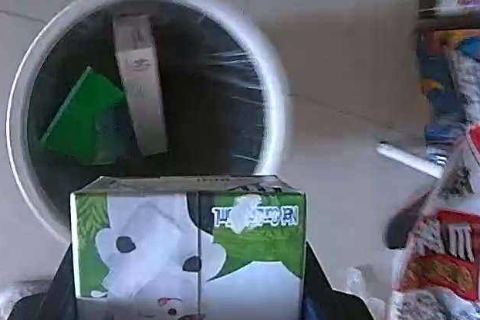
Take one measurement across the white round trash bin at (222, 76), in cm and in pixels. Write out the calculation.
Actual span: about 24.1 cm
Edge pixels: (7, 140), (275, 52)
Apparent span = sqrt((275 - 7)^2 + (140 - 52)^2) = 282 px
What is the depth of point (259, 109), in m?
0.448
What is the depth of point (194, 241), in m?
0.093
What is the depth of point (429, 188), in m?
0.827
